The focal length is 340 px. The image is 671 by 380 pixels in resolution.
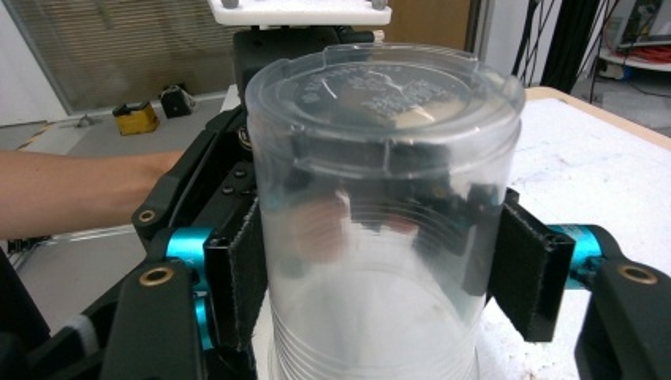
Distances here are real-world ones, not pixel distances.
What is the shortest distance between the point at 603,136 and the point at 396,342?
1.662 feet

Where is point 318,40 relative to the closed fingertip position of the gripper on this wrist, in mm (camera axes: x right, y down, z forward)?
(-16, -72, 33)

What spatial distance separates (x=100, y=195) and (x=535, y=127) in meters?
0.520

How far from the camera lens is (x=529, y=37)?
43.13 inches

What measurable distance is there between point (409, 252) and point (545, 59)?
1.504m

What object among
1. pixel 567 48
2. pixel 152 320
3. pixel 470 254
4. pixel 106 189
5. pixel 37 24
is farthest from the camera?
pixel 37 24

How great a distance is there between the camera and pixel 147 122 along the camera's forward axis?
1.746 meters

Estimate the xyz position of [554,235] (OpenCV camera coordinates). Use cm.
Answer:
(4.7, 1.0, 7.3)

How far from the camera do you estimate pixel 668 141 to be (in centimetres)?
42.7

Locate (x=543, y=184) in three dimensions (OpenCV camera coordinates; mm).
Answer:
(230, -7, 375)

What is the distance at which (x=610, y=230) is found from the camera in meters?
0.310

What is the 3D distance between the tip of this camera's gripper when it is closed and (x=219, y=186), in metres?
0.064

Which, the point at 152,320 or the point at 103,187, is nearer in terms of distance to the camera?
the point at 152,320

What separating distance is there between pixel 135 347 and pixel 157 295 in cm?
1.2

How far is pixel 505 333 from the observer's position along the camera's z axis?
23.9cm

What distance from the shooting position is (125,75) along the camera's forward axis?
1.859 meters

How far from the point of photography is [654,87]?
2180 mm

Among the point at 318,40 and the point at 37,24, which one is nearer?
the point at 318,40

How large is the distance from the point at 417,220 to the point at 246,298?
0.139 feet

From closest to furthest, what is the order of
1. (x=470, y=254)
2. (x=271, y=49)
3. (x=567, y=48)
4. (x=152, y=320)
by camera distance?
(x=152, y=320), (x=470, y=254), (x=271, y=49), (x=567, y=48)

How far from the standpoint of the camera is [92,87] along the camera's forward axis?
6.132ft

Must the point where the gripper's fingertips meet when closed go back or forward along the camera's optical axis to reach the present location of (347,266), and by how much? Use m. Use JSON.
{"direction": "back", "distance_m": 0.039}

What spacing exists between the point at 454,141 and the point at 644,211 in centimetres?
38.3

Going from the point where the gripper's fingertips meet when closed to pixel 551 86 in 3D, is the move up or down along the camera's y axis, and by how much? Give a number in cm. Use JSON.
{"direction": "up", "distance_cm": 39.6}

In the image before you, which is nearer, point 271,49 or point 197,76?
point 271,49

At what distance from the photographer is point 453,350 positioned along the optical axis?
0.285ft

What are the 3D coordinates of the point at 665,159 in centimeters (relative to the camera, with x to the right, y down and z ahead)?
(38.1, -3.6, 39.3)
